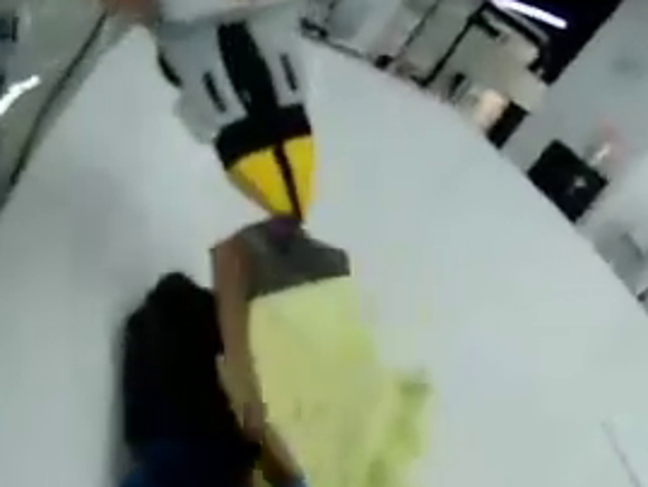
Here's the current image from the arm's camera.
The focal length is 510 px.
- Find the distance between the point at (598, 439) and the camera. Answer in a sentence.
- Its depth is about 42.3 centimeters.
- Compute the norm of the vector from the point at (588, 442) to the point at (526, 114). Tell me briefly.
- Somewhere around 343.5 centimeters.
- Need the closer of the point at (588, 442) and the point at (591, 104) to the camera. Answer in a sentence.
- The point at (588, 442) is closer.
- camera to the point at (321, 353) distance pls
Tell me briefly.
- Depth: 24.4 centimeters.
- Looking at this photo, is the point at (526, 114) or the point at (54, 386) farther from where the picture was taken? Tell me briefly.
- Probably the point at (526, 114).
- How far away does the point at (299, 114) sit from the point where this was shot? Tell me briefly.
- About 29.1 centimeters.
